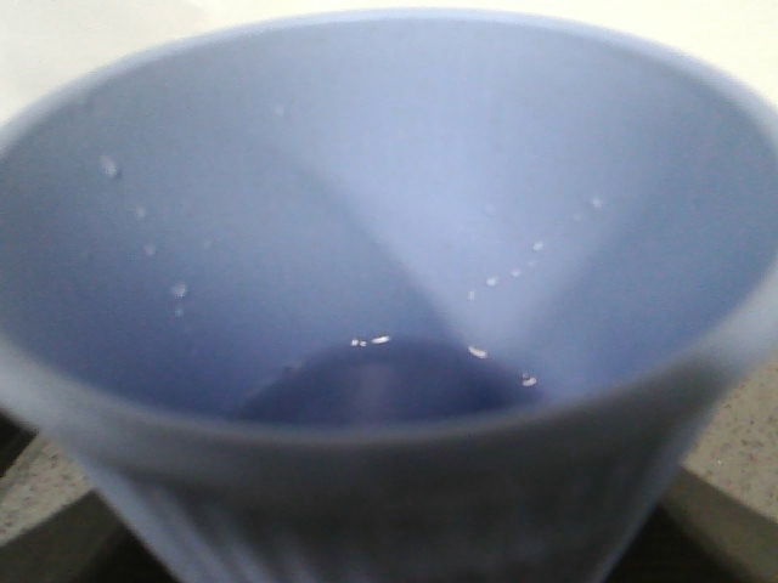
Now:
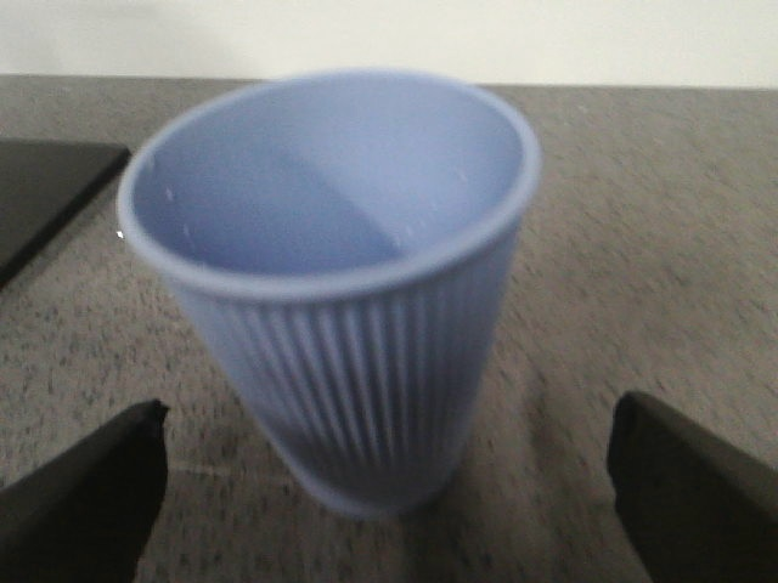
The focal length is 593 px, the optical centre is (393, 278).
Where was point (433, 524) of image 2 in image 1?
out of view
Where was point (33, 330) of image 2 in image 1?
hidden
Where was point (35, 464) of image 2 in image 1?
out of view
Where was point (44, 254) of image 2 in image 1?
hidden
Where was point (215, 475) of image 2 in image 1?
out of view
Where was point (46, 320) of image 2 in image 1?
hidden
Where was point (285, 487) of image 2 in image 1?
out of view
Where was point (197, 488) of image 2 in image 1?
out of view
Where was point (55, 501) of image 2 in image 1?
on the gripper
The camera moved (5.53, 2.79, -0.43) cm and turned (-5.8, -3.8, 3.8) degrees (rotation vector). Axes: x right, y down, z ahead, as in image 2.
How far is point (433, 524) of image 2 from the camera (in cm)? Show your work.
In image 1: out of view, so can't triangulate
Depth ≈ 17.0 cm
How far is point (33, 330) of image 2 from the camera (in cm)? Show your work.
In image 1: hidden, so can't triangulate
Depth ≈ 24.2 cm
